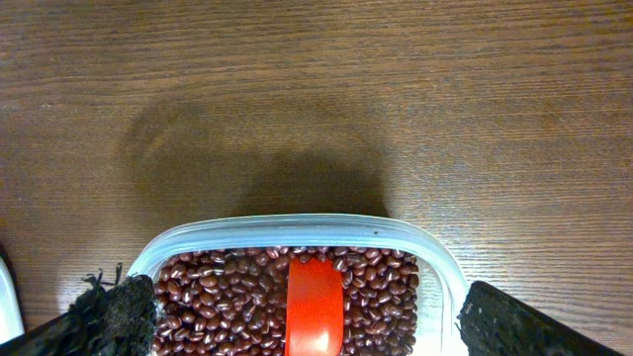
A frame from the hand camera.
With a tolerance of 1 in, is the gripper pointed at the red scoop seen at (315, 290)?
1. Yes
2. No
2. No
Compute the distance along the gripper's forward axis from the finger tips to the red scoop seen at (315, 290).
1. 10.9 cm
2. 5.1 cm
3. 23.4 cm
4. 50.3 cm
2. 5.1 cm
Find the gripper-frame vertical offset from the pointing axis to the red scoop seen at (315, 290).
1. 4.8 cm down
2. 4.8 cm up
1. 4.8 cm down
